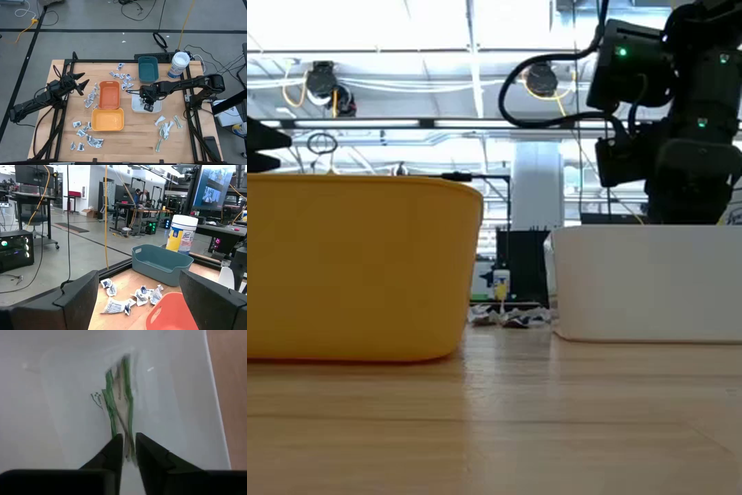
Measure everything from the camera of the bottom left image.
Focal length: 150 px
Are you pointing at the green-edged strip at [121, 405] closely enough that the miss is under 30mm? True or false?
true

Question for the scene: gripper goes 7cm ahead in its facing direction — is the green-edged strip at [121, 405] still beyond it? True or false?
false

